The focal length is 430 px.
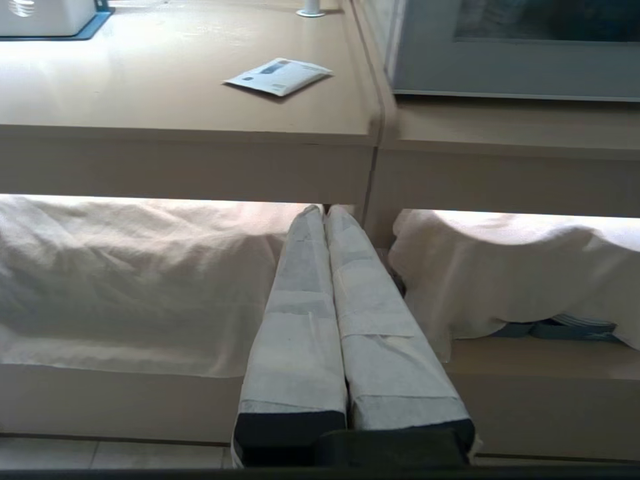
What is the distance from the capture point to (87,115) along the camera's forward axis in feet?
1.626

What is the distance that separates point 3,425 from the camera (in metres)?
1.000

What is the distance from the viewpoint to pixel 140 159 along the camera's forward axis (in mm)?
507

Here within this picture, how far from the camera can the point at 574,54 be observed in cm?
53.6

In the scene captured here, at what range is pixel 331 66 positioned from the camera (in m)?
0.648

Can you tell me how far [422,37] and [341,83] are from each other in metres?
0.127

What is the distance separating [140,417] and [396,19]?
3.132ft

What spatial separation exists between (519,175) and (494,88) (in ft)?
0.372

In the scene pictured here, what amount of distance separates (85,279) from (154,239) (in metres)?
0.154

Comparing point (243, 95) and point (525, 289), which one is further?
point (525, 289)

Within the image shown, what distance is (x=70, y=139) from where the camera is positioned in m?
0.487

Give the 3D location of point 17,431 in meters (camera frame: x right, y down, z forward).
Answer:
(-0.763, 0.483, 1.024)

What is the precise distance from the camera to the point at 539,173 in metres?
0.542

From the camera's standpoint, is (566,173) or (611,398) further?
(611,398)

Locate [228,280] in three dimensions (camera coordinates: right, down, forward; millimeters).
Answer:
(-170, 75, 791)

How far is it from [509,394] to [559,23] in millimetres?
696

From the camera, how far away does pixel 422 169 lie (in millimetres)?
537

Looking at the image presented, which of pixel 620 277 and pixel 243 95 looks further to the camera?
pixel 620 277

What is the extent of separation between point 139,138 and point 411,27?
1.105 ft

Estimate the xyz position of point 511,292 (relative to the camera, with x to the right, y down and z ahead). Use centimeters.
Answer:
(35.1, 9.8, 83.2)

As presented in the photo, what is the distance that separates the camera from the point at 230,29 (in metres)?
0.763
